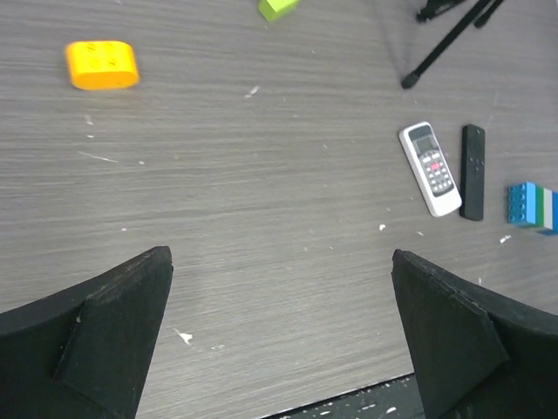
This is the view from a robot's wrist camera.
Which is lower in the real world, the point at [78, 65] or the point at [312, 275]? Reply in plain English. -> The one that's lower is the point at [312, 275].
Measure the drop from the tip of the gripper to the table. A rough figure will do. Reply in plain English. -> The fingertips are 0.27 meters off the table.
